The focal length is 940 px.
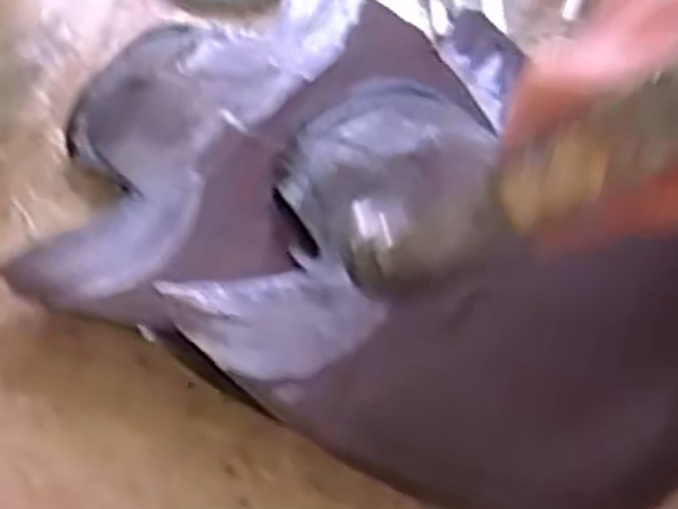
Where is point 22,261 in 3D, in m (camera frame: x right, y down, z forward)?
(-0.114, 0.002, 0.345)

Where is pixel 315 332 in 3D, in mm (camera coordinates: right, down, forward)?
(-8, 26, 325)

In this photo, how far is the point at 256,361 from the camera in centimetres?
31.6

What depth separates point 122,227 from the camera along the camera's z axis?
355mm

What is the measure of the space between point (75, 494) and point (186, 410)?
0.04 m

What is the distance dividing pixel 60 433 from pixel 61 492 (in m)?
0.02

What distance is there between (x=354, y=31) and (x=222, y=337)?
158mm

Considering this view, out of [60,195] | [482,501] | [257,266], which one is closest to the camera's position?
[482,501]

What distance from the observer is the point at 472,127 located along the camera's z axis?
14.69 inches

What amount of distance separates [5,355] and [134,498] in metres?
0.07

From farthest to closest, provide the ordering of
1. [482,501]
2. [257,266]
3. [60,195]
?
[60,195] > [257,266] > [482,501]

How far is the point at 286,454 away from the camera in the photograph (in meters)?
0.32

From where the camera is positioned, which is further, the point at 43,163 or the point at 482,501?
the point at 43,163

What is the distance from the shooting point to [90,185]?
37.7 centimetres

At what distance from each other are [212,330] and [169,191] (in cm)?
7.1

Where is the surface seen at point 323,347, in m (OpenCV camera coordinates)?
(-0.005, 0.031, 0.322)

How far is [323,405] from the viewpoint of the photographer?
0.31 meters

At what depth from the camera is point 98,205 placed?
36.7 centimetres

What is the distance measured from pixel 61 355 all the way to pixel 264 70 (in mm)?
139

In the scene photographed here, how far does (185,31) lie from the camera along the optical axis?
409 mm

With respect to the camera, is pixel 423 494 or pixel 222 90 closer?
pixel 423 494

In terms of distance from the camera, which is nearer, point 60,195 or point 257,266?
point 257,266
